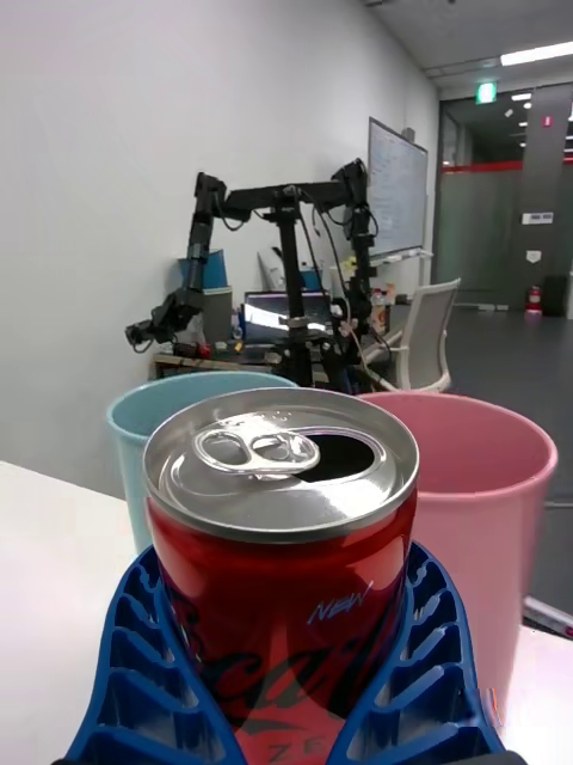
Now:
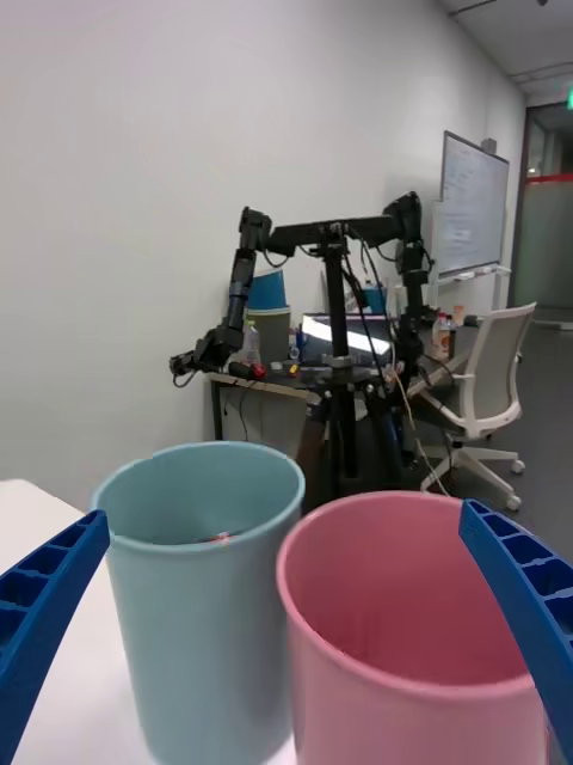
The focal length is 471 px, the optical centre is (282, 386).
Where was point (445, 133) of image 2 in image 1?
[370, 119]
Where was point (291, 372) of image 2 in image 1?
[236, 350]
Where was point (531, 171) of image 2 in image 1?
[446, 162]
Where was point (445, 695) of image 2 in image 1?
[465, 502]
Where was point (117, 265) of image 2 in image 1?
[54, 244]
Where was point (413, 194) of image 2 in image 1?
[359, 161]
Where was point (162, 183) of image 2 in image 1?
[97, 159]
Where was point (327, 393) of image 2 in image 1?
[286, 352]
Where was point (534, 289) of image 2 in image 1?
[453, 273]
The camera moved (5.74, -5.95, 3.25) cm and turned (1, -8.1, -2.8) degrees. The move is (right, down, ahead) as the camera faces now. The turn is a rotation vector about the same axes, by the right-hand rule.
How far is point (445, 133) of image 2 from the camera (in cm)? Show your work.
In image 1: (370, 119)
Lens distortion: small
Without the rotation = (370, 119) rotated by (-1, 8.1, 2.8) degrees = (453, 126)
Parallax in x = 453 - 445 = 8 px, too small to triangulate
Depth ≈ 295.1 cm
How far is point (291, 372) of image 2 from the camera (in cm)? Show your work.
In image 1: (236, 350)
Lens distortion: small
Without the rotation = (236, 350) rotated by (-1, 8.1, 2.8) degrees = (304, 358)
Parallax in y = 358 - 372 = -14 px
Pixels from centre = 358 - 386 = -28 px
Depth = (focal length × move down - pixels from centre × move ahead) / parallax = (471 × (-5.95) - (-28) × 3.25) / (-14) = (-2802.45 - (-91)) / (-14) = -2711.45 / (-14) = 193.7 cm
